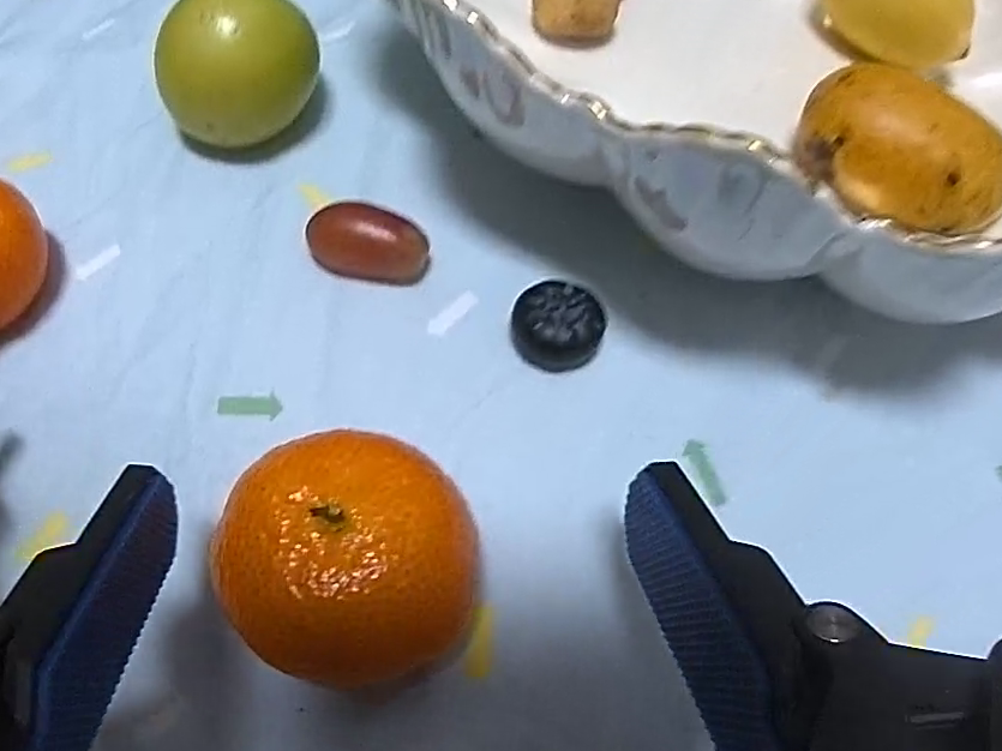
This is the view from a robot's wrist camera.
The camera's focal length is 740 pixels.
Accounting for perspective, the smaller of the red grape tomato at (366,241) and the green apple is the red grape tomato.
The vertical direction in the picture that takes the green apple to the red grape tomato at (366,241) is down.
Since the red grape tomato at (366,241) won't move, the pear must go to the left in the image to meet it.
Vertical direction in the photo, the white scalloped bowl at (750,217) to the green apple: up.
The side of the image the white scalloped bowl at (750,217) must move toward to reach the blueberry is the left.
